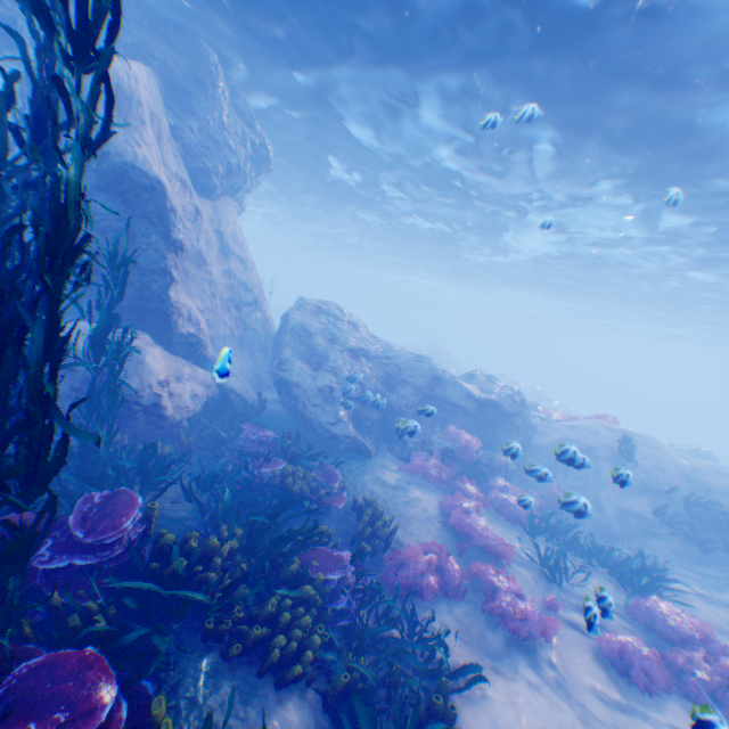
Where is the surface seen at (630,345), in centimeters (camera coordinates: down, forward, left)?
(-353, 6850, -4998)

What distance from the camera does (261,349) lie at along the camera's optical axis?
15.6m

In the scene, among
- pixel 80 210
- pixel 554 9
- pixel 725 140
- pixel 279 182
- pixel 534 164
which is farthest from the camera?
pixel 279 182

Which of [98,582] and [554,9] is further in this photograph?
[554,9]

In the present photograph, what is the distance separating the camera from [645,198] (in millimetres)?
14898

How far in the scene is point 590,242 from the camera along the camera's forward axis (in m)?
21.2

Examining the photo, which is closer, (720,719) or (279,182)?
(720,719)

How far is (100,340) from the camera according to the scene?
6.36 meters

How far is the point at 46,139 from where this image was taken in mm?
4344

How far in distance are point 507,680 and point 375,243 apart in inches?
1373

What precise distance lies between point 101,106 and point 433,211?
17.9 metres

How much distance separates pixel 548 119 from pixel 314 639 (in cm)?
1487

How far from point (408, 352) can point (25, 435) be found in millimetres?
13690

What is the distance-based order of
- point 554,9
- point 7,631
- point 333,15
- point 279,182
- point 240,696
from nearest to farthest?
point 7,631, point 240,696, point 554,9, point 333,15, point 279,182

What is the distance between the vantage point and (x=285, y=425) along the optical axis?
1177 cm

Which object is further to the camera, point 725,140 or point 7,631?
point 725,140

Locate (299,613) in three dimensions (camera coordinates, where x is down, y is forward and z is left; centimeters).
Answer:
(368, 539, 97)

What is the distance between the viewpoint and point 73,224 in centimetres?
302

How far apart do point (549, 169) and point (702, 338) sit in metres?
43.1

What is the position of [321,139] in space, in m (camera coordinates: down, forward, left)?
(-10.48, 16.98, 1.99)

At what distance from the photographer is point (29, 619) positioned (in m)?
3.93

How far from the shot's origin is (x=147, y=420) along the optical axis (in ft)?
28.9

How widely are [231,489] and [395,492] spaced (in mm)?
4838
